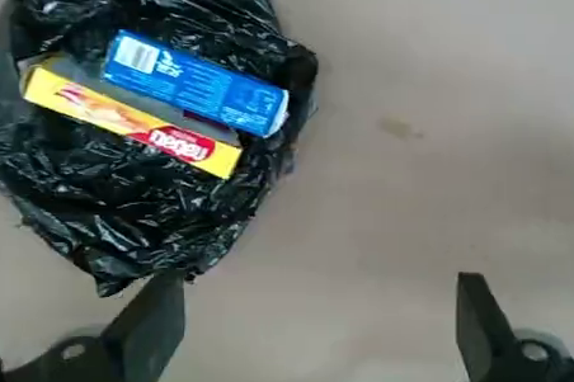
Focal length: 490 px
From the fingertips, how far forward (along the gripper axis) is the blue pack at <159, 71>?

about 33.5 cm

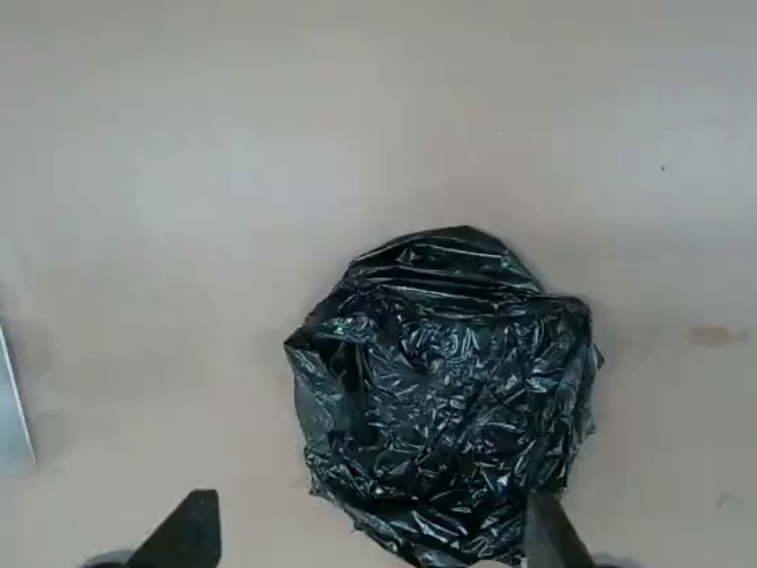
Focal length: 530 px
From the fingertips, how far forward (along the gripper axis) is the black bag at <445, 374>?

about 42.9 cm

